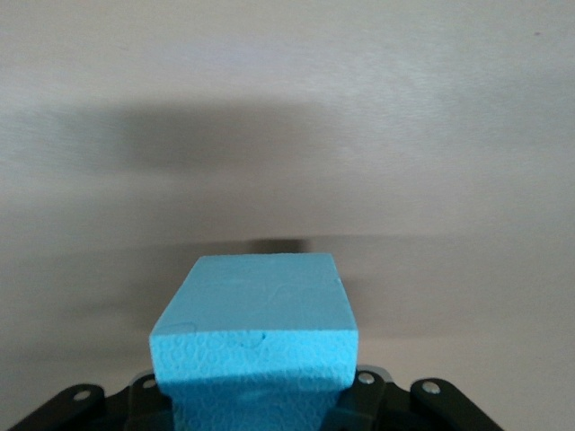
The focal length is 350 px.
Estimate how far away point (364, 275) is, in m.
0.186
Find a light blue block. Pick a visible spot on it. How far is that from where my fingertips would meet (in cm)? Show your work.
Where the fingertips would meet: pixel (266, 343), depth ≈ 16.4 cm
Light blue block: pixel (254, 336), depth ≈ 9.7 cm
Ahead = object depth − fingertip depth = 9.7 − 16.4 = -6.7 cm
Right of the fingertips ≈ 0.1 cm
Down from the fingertips ≈ -2.6 cm
Total distance = √(ahead² + right² + down²) = √((-6.7)² + 0.1² + (-2.6)²) = 7.2 cm
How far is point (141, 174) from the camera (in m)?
0.172
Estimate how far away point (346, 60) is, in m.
0.159
